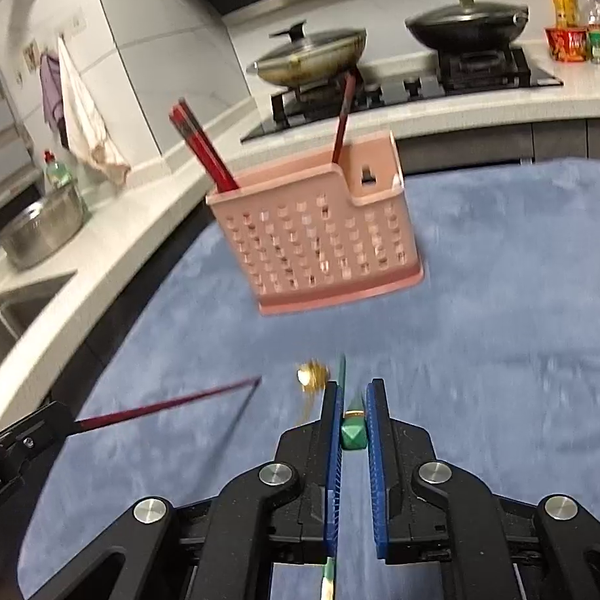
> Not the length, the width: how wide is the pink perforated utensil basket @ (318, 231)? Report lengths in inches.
7.0
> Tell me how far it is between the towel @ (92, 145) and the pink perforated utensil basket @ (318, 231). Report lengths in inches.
30.1
